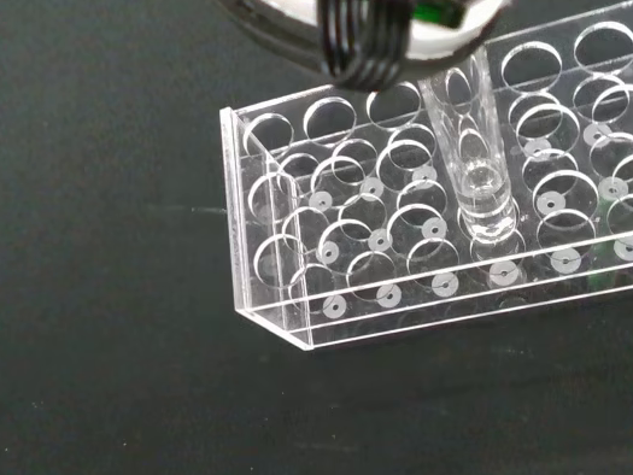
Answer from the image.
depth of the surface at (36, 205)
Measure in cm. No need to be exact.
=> Maybe 39 cm.
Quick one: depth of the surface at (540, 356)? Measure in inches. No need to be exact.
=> I'd estimate 11 in.
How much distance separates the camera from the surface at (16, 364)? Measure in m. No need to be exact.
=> About 0.36 m.
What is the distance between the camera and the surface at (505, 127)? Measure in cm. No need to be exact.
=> About 32 cm from the camera.
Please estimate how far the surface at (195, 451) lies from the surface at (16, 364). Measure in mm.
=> My estimate is 107 mm.
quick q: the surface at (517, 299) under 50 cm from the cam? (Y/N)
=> Y.
